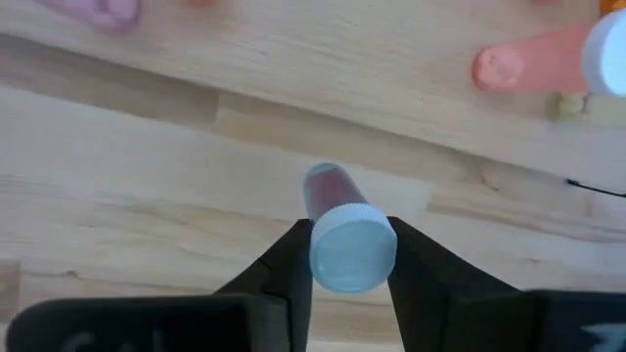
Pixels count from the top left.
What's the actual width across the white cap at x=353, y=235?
2.3 centimetres
